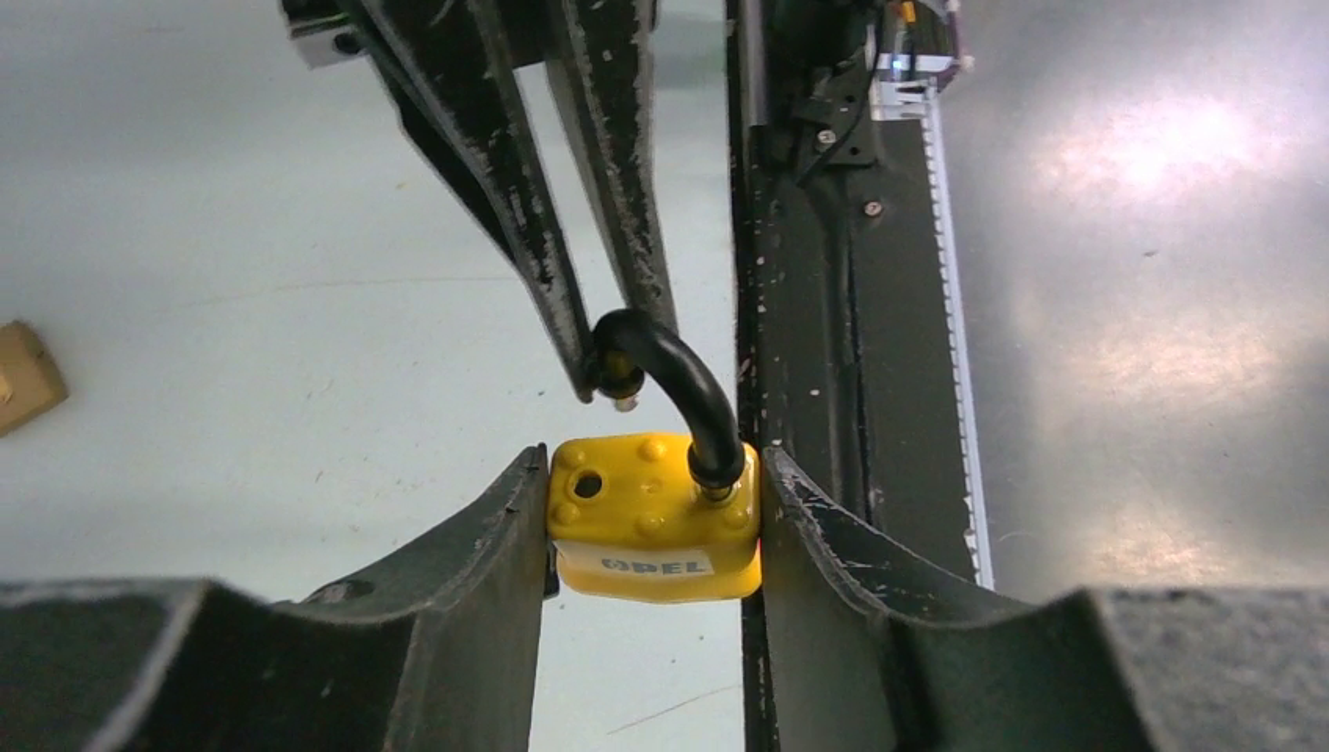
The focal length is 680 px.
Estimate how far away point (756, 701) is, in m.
0.365
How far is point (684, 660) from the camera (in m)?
0.369
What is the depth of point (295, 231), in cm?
42.3
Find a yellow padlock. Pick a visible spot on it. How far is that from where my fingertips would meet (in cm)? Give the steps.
Where the fingertips would meet: pixel (662, 463), depth ≈ 14.9 cm
Yellow padlock: pixel (652, 541), depth ≈ 13.3 cm
Ahead = object depth - fingertip depth = 13.3 - 14.9 = -1.6 cm
Right of the fingertips ≈ -0.2 cm
Down from the fingertips ≈ 1.3 cm
Straight-line distance = √(ahead² + right² + down²) = √((-1.6)² + (-0.2)² + 1.3²) = 2.1 cm
